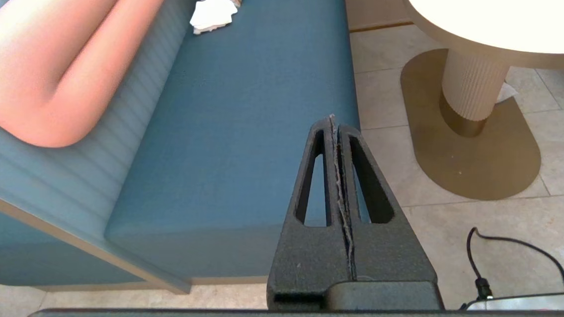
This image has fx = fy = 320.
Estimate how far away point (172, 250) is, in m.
0.750
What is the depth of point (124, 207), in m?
0.713
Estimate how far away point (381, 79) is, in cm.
136.2
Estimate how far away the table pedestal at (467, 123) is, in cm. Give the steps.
Real span ≈ 40.7 cm
Edges: (413, 144), (517, 105)
Apparent span = √((517 − 413)² + (144 − 105)²) = 111 px
Distance from the camera = focal length × real span ÷ apparent span = 320 × 40.7 ÷ 111 = 117.3 cm
